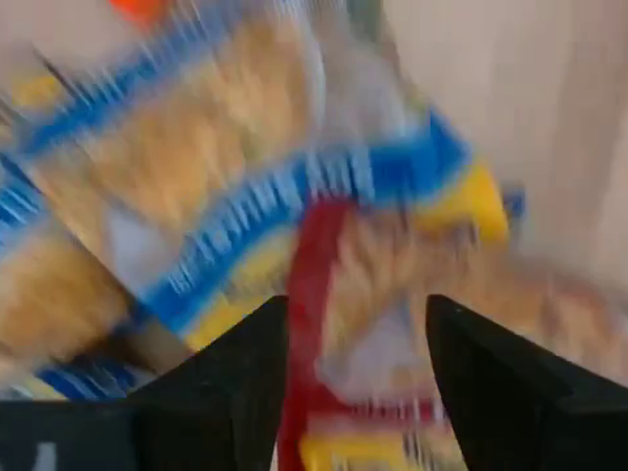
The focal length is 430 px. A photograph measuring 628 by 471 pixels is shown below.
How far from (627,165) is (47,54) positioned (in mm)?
222

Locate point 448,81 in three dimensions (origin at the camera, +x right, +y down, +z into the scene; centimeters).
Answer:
(4.7, -5.4, 14.8)

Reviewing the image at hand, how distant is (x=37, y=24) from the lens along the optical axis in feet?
0.559

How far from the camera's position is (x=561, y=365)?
2.66 inches

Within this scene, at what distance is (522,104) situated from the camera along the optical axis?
145 millimetres

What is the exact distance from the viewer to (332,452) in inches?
4.86

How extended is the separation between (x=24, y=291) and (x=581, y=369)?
151mm

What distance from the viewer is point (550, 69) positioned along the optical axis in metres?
0.142

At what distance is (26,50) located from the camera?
0.173 m

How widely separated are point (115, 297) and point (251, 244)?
5.3 cm

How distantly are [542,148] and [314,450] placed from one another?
0.408ft

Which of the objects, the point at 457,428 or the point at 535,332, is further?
the point at 535,332

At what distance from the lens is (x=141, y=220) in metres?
0.135

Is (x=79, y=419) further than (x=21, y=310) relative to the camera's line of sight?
No

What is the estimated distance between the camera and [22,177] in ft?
0.448

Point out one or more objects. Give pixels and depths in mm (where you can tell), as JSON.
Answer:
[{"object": "red-pink-and-yellow packet", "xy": [394, 326], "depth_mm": 130}, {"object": "blue-and-yellow packets", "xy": [196, 196]}]

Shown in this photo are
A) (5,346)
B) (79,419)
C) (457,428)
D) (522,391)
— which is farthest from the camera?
(5,346)

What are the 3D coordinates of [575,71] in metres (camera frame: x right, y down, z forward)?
(0.089, -0.056, 0.141)
